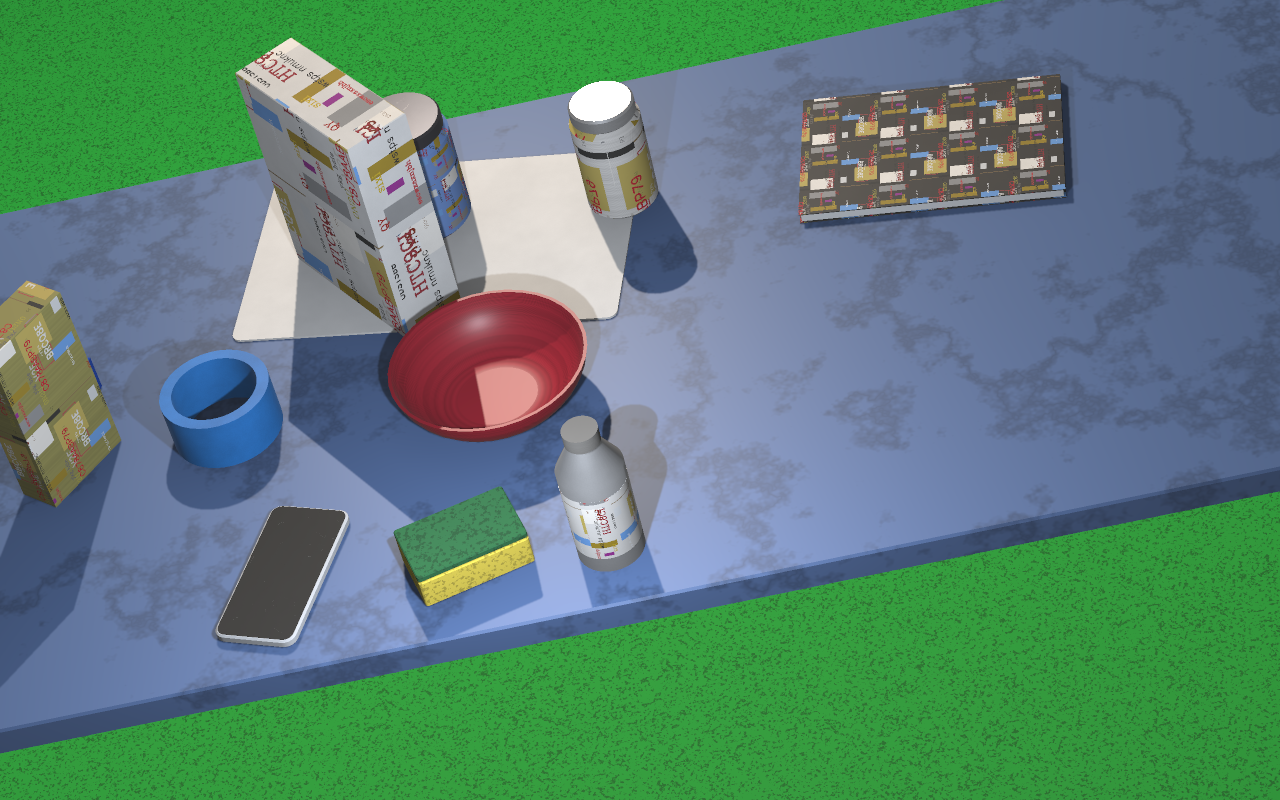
Prompt: Need depth of the sponge at pixel column 464, row 545 from the camera.
Response: 2.60 m

Prompt: Tell me how far into the scene the bowl at pixel column 488, row 365 sits, measured from the camera.
Response: 2.80 m

Prompt: Checking: how far is the spot at column 1240, row 199 from my camera right now?
Response: 2.78 m

Prompt: The box at pixel column 48, row 397 is how far from the camera?
Response: 2.73 m

